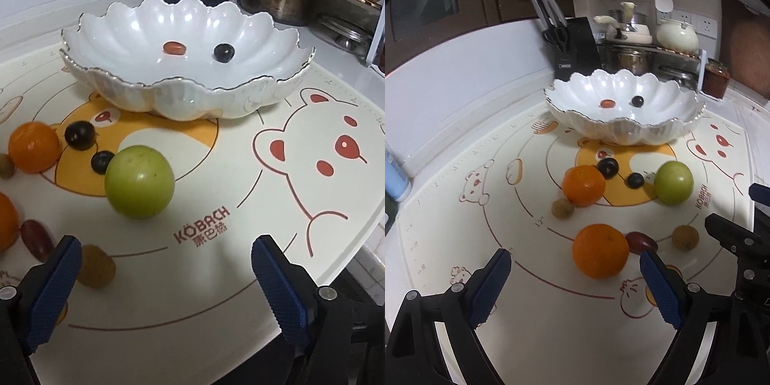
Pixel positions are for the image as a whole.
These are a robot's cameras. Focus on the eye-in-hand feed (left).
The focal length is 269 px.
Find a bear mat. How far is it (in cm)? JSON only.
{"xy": [357, 214], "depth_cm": 18.7}
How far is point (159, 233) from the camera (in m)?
0.18
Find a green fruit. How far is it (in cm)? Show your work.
Position in the image: (140, 182)
Edge pixels: (139, 145), (139, 217)
Size in pixels = 217 - 145 = 72 px
Actual size ≈ 4.7 cm
Depth = focal length * actual size / size in pixels = 269 * 4.7 / 72 = 17.6 cm
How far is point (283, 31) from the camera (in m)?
0.30
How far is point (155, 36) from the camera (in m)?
0.36
